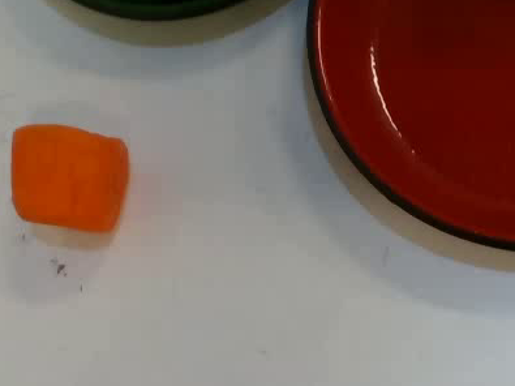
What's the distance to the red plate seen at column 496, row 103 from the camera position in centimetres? 41.1 centimeters
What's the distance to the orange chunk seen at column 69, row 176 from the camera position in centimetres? 40.3 centimeters
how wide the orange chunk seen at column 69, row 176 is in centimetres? 5.9 centimeters
